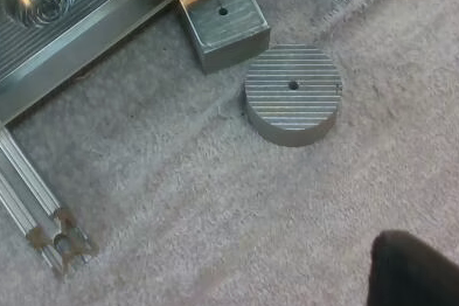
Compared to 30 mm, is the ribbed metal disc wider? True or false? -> true
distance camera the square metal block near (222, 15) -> about 393 mm
